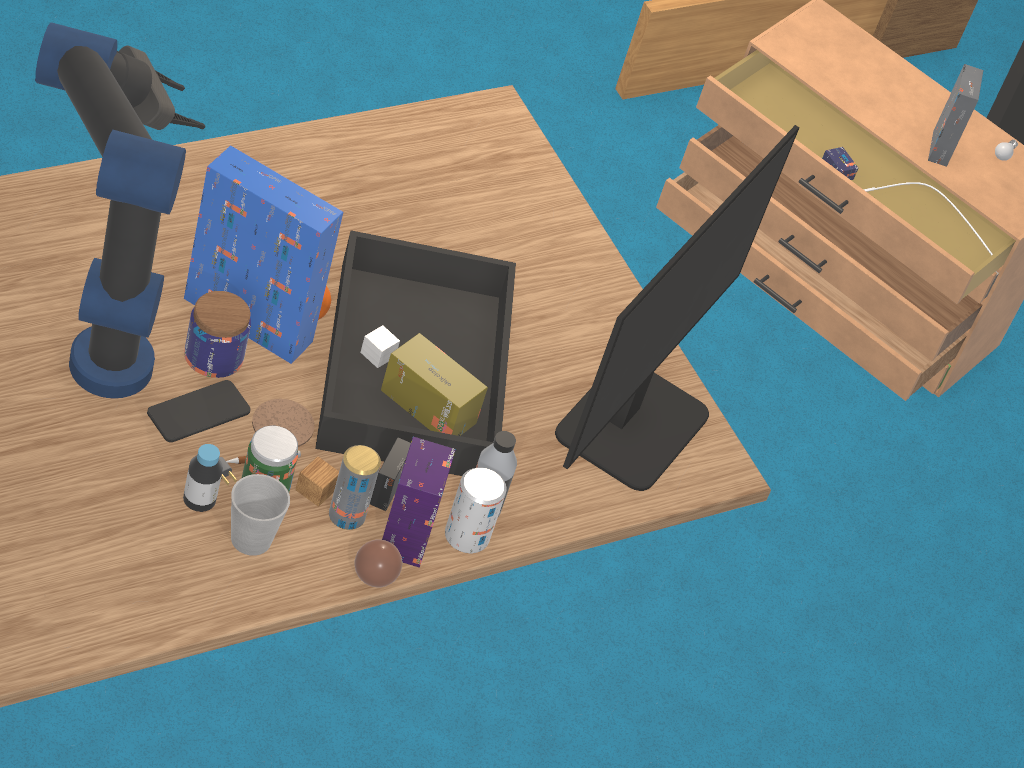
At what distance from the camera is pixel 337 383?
3.850 metres

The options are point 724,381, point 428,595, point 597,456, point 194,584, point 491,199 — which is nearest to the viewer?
point 194,584

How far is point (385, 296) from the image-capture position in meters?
3.987

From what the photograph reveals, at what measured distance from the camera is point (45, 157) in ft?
16.822

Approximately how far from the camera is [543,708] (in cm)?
451.7

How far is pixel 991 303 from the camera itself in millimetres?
5046

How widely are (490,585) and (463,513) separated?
1.048 meters

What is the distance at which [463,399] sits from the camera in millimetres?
3768

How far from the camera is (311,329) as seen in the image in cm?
385.6

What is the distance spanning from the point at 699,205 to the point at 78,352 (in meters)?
1.780

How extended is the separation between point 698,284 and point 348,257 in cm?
55.0

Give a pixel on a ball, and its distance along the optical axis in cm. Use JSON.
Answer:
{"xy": [378, 563], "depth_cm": 357.6}

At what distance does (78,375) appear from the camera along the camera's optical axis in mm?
3729

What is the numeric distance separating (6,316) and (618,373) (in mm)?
918

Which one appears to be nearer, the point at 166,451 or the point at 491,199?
the point at 166,451

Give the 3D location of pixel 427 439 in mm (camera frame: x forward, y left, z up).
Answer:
(3732, 122, -80)

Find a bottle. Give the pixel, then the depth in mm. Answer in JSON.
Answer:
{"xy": [203, 479], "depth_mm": 3589}

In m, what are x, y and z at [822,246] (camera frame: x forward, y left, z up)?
(5.060, -0.607, 0.269)

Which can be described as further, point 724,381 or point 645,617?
point 724,381
